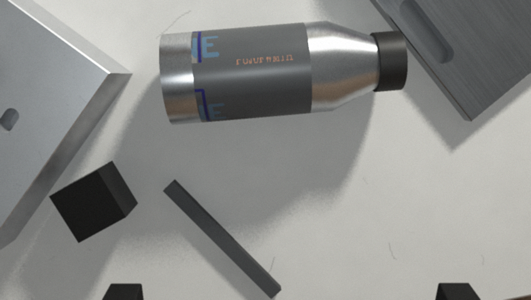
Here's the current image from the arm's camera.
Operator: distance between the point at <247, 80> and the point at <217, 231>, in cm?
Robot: 10
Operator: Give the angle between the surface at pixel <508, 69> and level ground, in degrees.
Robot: 0
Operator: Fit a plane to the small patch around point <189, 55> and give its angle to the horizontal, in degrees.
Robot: 28
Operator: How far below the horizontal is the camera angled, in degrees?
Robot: 81
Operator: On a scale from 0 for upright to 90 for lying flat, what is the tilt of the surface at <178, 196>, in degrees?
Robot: 90
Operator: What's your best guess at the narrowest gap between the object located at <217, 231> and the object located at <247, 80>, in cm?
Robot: 4
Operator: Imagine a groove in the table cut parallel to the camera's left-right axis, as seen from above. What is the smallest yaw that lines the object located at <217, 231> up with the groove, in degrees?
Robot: 47
